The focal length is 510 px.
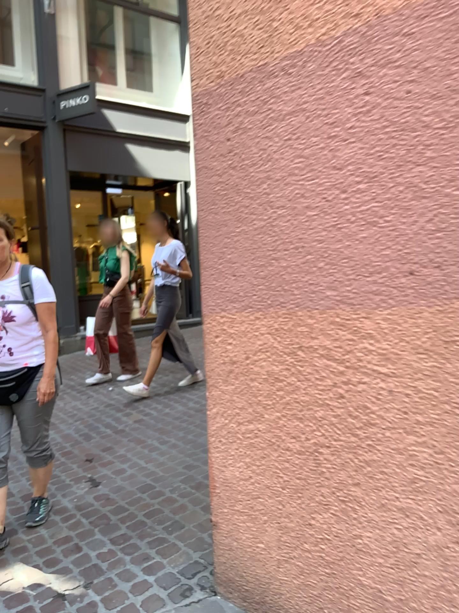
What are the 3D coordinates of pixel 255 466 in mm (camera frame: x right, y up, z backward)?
(86, -552, -1751)

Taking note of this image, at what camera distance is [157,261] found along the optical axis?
4.78 m

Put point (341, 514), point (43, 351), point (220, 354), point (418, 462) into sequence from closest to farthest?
point (418, 462)
point (341, 514)
point (220, 354)
point (43, 351)

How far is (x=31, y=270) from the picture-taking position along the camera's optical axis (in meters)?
2.46

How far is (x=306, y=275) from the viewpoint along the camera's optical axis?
5.06 feet

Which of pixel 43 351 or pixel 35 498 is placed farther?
pixel 35 498

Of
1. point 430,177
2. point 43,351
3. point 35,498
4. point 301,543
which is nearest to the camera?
point 430,177

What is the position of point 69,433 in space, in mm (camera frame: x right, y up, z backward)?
(-1203, -959, -3832)

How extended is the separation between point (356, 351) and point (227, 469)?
0.71 m

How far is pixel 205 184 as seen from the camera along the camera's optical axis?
1.78 metres

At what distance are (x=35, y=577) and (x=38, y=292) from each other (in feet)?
4.01

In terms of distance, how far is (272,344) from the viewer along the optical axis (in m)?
1.66

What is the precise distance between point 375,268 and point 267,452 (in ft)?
2.38

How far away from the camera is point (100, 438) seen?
12.1ft

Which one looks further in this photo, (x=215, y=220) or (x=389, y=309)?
(x=215, y=220)

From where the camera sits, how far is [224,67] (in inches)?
65.9

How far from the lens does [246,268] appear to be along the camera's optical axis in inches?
67.0

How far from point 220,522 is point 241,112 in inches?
56.6

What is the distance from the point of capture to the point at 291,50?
1505 mm

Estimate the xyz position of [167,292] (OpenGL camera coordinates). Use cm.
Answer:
(-59, 12, -477)

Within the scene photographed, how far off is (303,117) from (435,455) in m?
1.00

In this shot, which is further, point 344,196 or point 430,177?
point 344,196

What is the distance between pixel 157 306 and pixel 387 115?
3.73 metres
